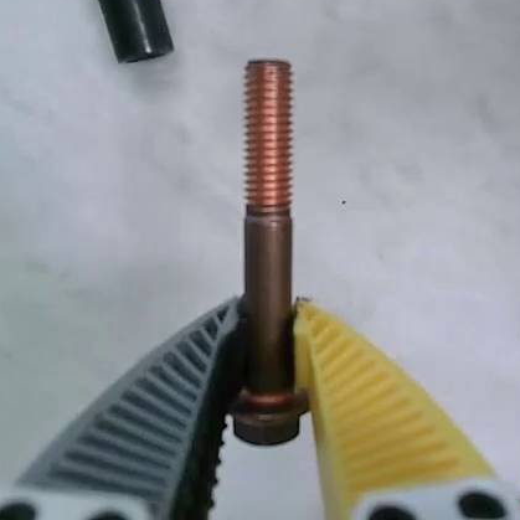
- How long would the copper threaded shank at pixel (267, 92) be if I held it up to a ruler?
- 3.0cm.
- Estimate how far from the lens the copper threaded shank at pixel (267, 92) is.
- 11.1cm.
